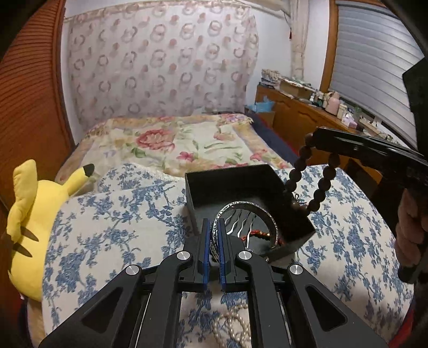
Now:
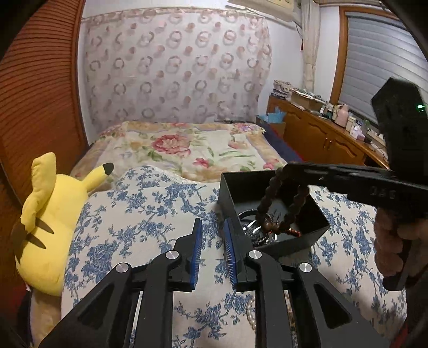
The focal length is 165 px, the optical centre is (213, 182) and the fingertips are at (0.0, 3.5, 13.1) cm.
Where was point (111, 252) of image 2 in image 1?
[79, 261]
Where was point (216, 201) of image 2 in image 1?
[184, 204]
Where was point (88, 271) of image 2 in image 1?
[61, 281]
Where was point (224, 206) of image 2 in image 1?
[190, 210]
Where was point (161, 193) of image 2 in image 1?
[127, 197]
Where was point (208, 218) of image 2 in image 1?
[173, 224]
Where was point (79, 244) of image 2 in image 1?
[52, 253]
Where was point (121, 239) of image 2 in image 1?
[88, 248]
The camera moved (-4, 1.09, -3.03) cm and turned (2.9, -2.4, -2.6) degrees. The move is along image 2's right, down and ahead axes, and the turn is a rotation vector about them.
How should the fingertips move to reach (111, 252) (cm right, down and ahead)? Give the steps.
Match in image 1: (79, 261)
Lens distortion: too large to triangulate
Estimated depth: about 18.0 cm
Right of the camera: about -14.1 cm
Down from the camera: about 9.6 cm
From the fingertips = (right, down, depth) - fingertips = (-14.1, 9.6, 18.0) - (0.0, 3.5, 13.1) = (-14.1, 6.1, 4.9) cm
Between the fingers? no
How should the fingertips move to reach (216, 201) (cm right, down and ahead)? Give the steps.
Match in image 1: (184, 204)
Lens distortion: small
With the camera's turn undone = (184, 204) rotated by (-2.9, 2.4, 2.6) degrees = (190, 211)
Disparity in x = 190 - 216 = -26 px
Pixels from centre = 190 - 213 = -23 px
Depth = (focal length * move right - pixels from centre * move ahead) / disparity = (165 * (-4) - (-23) * (-3.03)) / (-26) = (-660 - 69.69) / (-26) = -729.69 / (-26) = 28.1 cm
Right of the camera: about 0.5 cm
Down from the camera: about 3.4 cm
From the fingertips = (right, down, depth) - fingertips = (0.5, 3.4, 28.1) - (0.0, 3.5, 13.1) = (0.5, -0.1, 15.0) cm
Between the fingers? no
